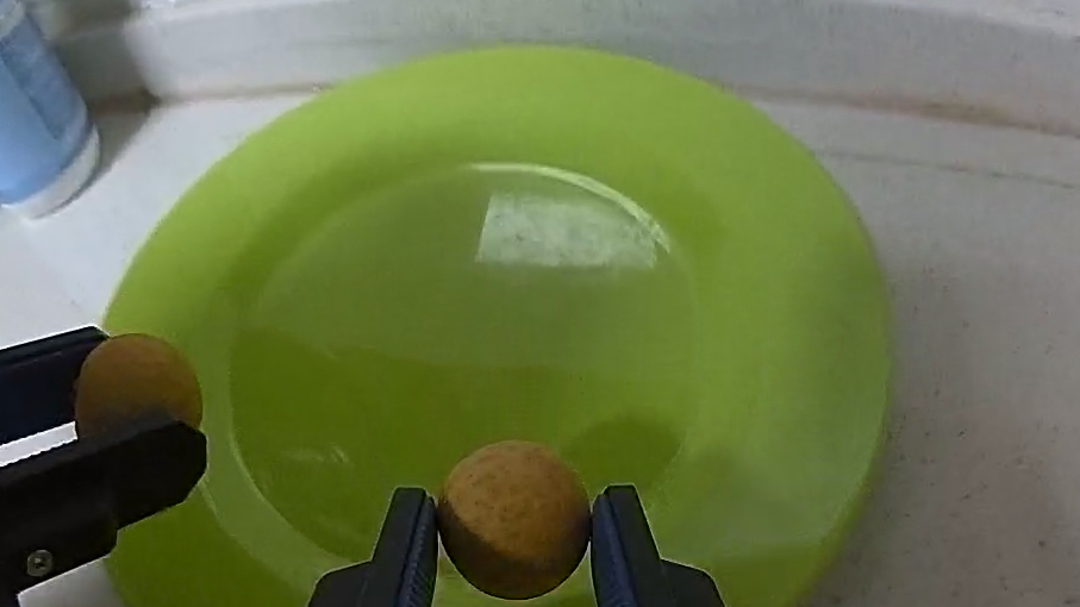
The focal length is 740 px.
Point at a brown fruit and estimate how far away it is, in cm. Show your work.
Pixel: (512, 509)
Edges: (513, 440), (513, 598)
Size in the image = 598 - 440 = 158 px
Physical size: about 2.6 cm
Distance from the camera = focal length * physical size / size in the image = 740 * 2.6 / 158 = 12.2 cm
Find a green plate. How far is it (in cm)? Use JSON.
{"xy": [578, 251], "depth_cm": 20.5}
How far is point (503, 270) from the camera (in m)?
0.21
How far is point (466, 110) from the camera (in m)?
0.24
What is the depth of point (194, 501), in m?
0.17
